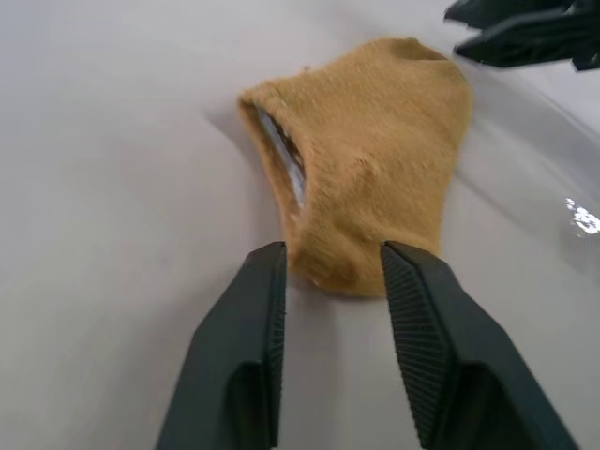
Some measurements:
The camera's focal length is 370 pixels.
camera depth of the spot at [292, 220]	12.1 cm
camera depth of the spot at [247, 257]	10.7 cm
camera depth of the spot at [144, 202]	10.9 cm
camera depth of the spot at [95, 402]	7.9 cm
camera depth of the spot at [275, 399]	7.2 cm
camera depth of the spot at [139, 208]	10.7 cm
